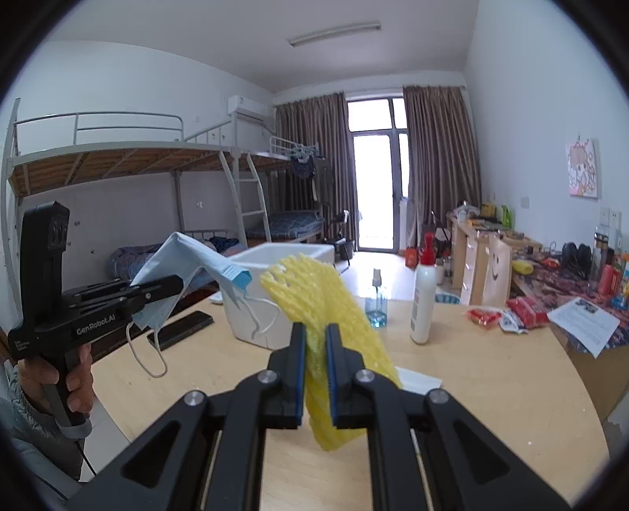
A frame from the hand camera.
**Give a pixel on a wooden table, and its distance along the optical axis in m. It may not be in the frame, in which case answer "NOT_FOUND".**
(491, 377), 0.27 meters

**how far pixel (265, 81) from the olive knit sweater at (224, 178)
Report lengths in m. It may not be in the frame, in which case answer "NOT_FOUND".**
NOT_FOUND

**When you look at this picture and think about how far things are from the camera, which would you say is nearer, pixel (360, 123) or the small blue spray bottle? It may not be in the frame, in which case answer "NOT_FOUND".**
The small blue spray bottle, I think.

